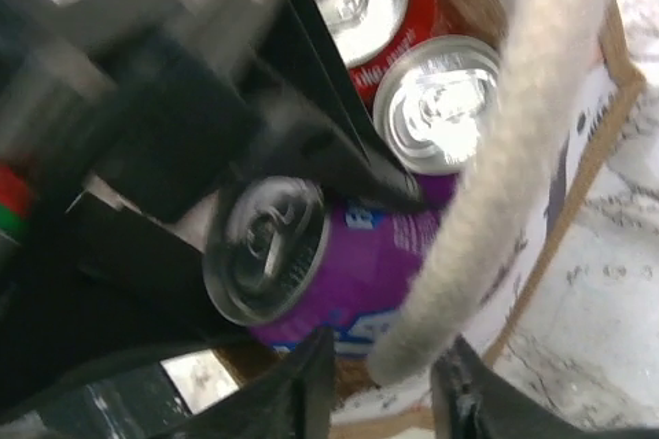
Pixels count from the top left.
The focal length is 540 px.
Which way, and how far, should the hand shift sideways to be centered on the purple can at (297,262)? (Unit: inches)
It's 1.0 in to the left.
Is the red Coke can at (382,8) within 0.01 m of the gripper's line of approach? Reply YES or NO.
NO
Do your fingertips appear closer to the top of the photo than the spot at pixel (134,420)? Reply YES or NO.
YES.
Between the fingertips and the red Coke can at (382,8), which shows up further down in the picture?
In the picture, the fingertips appear further down.
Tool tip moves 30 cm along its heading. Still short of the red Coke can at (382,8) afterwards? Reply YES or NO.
NO
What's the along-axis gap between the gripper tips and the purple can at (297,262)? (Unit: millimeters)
Approximately 18 mm.
